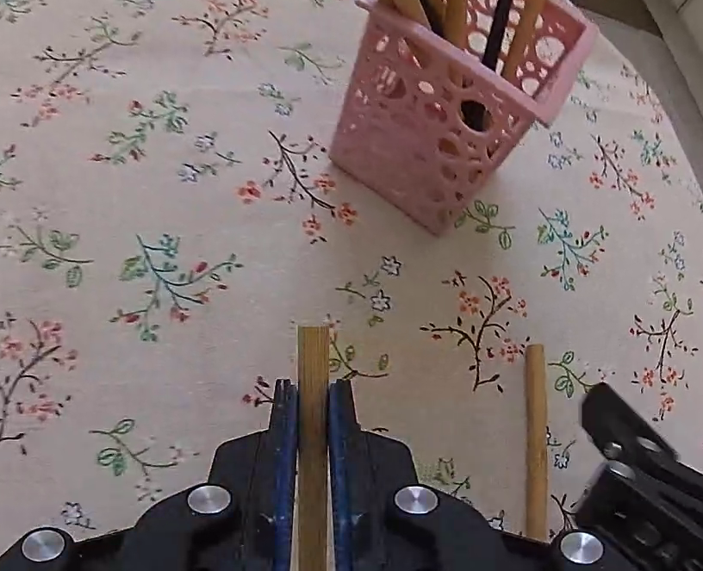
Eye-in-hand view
what depth is the point at x=187, y=242 at
I need it in centimeters. Leave out the unit. 22.2
distance from the point at x=461, y=62 to the pink holder at x=455, y=110? I need it in centimeters. Leave out the unit. 2.5
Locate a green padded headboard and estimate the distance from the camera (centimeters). not visible
Where in the image do you see a wooden chopstick, and how far from the camera (in centimeters)? x=313, y=532, 12.1 centimeters
